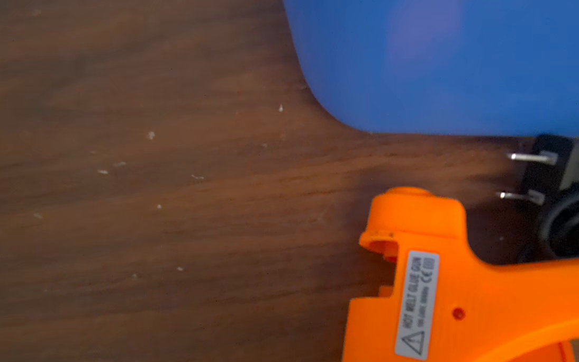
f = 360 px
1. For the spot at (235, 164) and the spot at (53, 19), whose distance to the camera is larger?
spot at (53, 19)
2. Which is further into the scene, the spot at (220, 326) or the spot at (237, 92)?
spot at (237, 92)
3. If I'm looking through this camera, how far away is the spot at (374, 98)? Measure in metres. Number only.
0.108
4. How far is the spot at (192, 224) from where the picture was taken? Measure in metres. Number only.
0.130
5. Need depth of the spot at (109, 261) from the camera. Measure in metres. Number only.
0.127
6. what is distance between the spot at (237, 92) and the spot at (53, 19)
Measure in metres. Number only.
0.076
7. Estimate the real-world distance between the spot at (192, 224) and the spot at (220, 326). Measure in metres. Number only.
0.035
